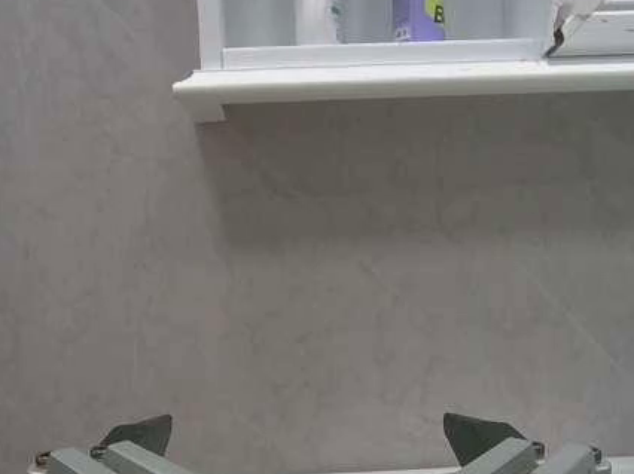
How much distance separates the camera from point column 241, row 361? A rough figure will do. From the look of it, point column 241, row 361 is 0.58 meters from the camera.
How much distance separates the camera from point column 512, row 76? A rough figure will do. From the look of it, point column 512, row 76 is 0.47 meters from the camera.
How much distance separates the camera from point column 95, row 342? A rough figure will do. From the look of it, point column 95, row 342 is 0.57 meters from the camera.
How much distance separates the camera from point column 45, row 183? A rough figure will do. From the look of it, point column 45, row 183 is 0.55 meters from the camera.
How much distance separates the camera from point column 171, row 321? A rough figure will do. From the look of it, point column 171, row 321 is 0.57 meters from the camera.
